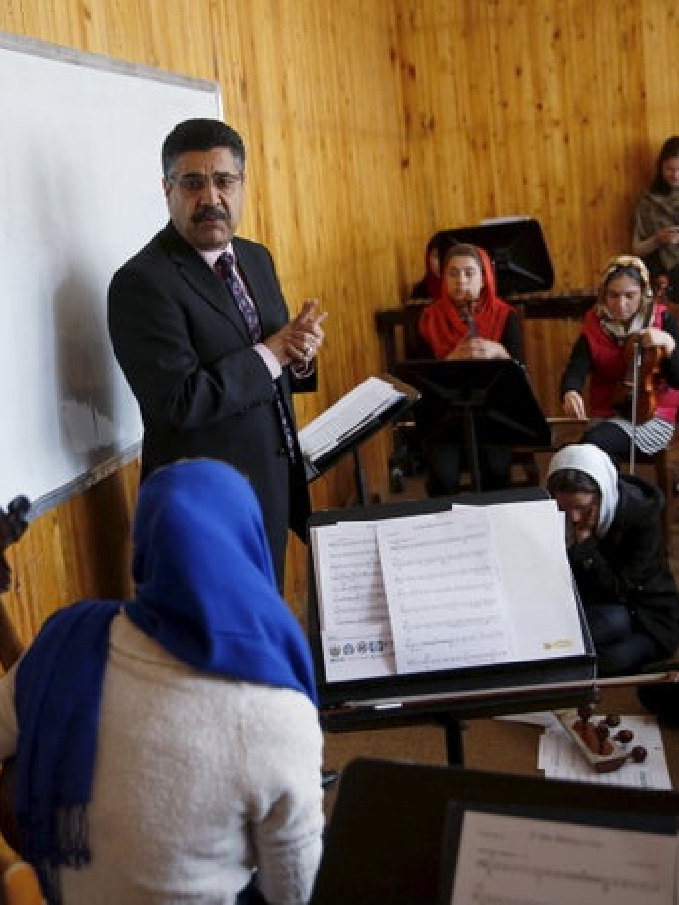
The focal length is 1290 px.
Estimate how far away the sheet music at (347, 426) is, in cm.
326.6
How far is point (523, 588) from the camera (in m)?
2.133
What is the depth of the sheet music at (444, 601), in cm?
210.5
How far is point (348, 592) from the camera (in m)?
2.125
